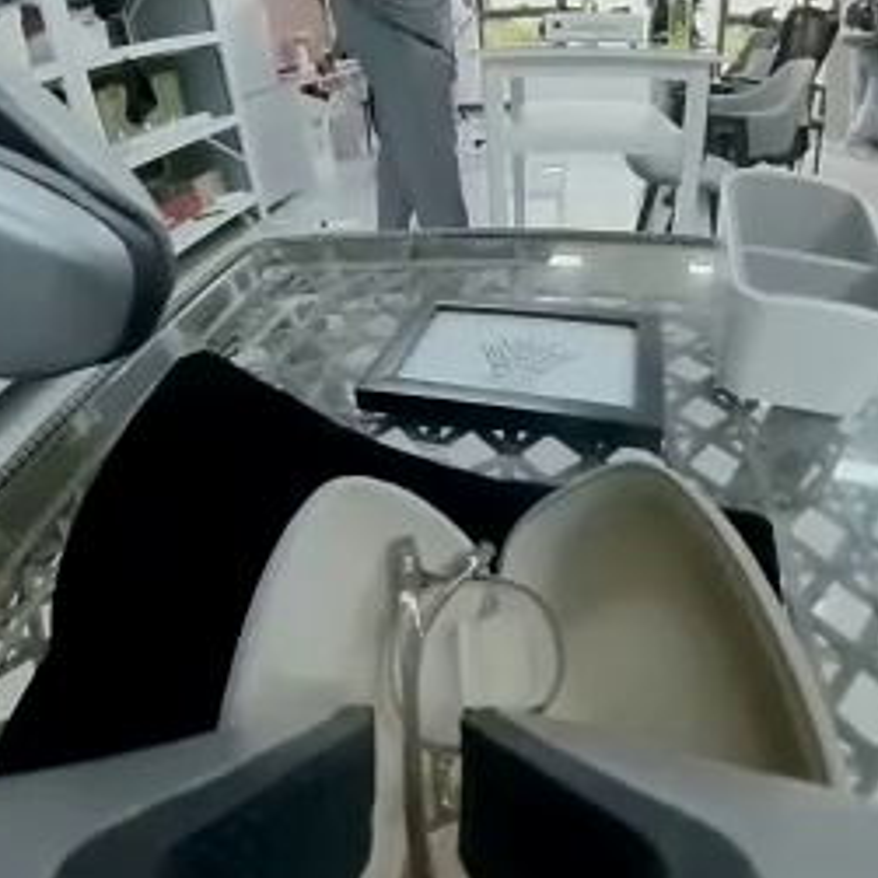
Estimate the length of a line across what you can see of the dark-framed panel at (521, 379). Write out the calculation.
Physical span ≈ 15.3 cm
Opposite edges: (369, 373), (663, 385)
Span in the image = √((663 − 369)² + (385 − 373)²) = 294 px
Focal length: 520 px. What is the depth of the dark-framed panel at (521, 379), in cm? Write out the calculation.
Depth = focal length × physical span ÷ span in the image = 520 × 15.3 ÷ 294 = 27.1 cm
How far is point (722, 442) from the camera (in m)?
0.247
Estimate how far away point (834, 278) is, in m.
0.235
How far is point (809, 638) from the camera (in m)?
0.170
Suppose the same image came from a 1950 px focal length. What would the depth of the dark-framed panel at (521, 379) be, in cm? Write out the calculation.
Depth = focal length × physical span ÷ span in the image = 1950 × 15.3 ÷ 294 = 101.5 cm
